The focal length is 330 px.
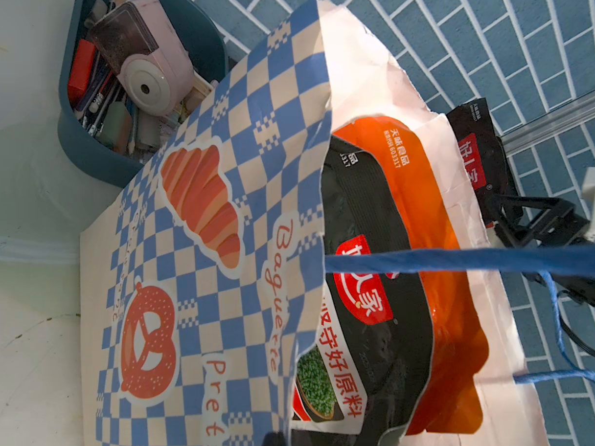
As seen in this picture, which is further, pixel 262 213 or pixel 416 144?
pixel 416 144

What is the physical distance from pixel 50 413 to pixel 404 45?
1.981ft

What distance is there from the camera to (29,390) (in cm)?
23.1

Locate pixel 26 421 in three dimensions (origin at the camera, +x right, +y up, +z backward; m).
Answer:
(-0.199, -0.136, -0.224)

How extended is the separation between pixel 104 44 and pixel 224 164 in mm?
278

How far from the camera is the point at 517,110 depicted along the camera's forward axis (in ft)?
2.252

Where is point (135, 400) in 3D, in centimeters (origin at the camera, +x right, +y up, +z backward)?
(-8.4, -8.7, -16.2)

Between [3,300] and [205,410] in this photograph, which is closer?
[205,410]

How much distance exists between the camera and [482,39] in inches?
21.16

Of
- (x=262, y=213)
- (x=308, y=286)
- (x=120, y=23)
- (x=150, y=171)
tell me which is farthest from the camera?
(x=120, y=23)

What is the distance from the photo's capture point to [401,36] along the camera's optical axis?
1.711 ft

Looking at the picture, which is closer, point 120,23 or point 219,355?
point 219,355

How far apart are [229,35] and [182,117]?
0.170 metres

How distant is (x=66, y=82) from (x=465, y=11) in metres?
0.511

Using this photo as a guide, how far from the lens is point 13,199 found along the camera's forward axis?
0.878ft

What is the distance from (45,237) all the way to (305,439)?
292 millimetres

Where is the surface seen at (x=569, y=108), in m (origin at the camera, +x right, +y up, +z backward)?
(0.530, 0.206, -0.678)

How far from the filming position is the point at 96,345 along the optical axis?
0.727ft

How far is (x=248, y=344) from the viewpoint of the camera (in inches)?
4.53

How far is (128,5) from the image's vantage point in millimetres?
305

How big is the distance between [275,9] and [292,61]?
15.89 inches

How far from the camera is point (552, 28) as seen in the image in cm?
53.5

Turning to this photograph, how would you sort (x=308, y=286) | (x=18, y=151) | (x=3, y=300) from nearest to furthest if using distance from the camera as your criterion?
(x=308, y=286) < (x=3, y=300) < (x=18, y=151)
